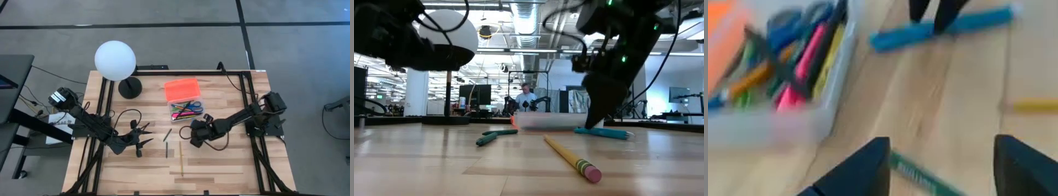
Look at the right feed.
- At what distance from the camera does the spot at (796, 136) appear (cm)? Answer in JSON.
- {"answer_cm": 27.6}
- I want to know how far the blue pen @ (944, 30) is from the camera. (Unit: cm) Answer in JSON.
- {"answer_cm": 34.4}
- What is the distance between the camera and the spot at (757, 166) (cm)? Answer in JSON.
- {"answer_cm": 28.3}
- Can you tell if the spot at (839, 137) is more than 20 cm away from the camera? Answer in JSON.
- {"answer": true}
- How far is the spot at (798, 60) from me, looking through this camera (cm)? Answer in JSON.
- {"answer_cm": 35.4}
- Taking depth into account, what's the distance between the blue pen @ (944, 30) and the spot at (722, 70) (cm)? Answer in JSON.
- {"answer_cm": 20.1}
